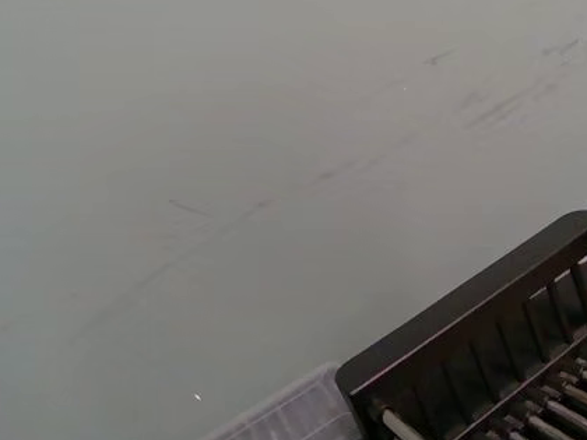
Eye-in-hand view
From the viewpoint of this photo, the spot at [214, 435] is 19.4 inches away.
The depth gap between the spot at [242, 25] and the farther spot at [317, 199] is 2.8 inches.
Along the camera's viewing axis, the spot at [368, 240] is 18.6 inches out.
